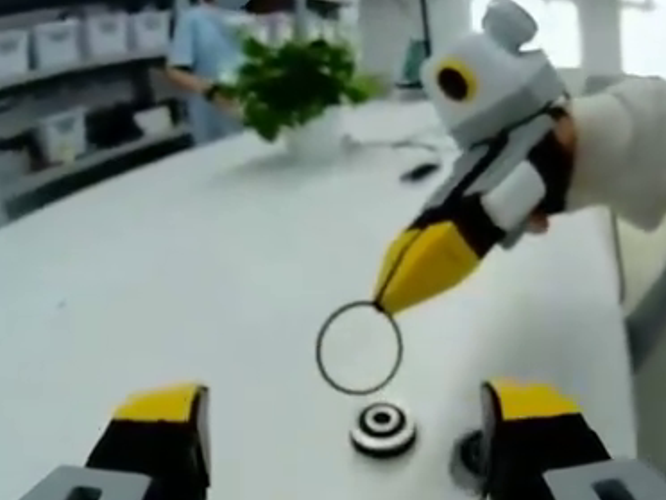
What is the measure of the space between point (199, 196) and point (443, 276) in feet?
2.193

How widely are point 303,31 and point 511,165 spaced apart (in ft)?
12.453

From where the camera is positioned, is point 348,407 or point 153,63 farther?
point 153,63

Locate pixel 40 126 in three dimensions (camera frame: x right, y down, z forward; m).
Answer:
(-1.721, -0.667, 1.660)

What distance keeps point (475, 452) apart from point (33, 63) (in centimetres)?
233.5

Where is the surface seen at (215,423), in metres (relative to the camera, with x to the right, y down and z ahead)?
(-0.084, 0.128, 0.249)

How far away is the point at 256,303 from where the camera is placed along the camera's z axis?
1.262ft

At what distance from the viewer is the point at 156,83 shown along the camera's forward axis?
8.214 ft

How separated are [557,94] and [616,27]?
528.6cm

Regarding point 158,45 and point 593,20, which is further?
point 593,20

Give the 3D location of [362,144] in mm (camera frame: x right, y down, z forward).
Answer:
(79, -283, 996)

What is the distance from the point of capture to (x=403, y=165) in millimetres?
778

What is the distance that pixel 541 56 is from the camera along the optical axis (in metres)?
0.178

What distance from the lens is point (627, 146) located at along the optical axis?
0.607 ft

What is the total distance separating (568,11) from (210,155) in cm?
491.3

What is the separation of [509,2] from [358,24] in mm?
5150

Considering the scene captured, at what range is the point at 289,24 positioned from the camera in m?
3.172

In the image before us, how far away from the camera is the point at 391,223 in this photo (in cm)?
53.1

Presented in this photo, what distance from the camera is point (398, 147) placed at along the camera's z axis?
93.5cm

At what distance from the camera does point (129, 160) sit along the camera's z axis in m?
2.407

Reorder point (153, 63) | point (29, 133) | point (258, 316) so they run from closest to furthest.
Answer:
point (258, 316) → point (29, 133) → point (153, 63)

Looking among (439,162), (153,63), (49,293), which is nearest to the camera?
(49,293)

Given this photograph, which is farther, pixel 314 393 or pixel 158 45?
pixel 158 45
